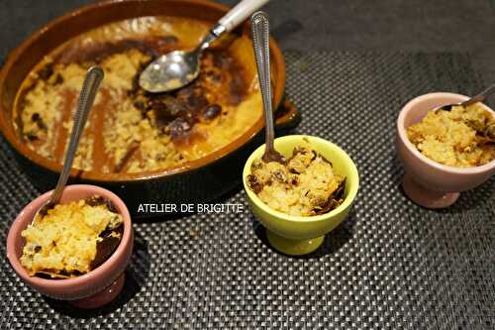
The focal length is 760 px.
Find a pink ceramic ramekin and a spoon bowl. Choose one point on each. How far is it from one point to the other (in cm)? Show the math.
Pink ceramic ramekin: pixel (86, 282), depth ≈ 49.8 cm
Spoon bowl: pixel (170, 71), depth ≈ 67.9 cm
Difference in the image plane ≈ 16.5 cm
Depth difference = 67.9 − 49.8 = 18.1 cm
Total distance = √(difference in the image plane² + depth difference²) = √(16.5² + 18.1²) = 24.5 cm
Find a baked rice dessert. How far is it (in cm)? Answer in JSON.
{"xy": [133, 108], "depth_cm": 66.0}
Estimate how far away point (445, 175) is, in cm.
55.1
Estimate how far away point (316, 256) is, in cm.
58.2
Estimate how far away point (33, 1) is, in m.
0.839
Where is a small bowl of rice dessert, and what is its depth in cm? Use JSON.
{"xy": [73, 246], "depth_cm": 50.8}
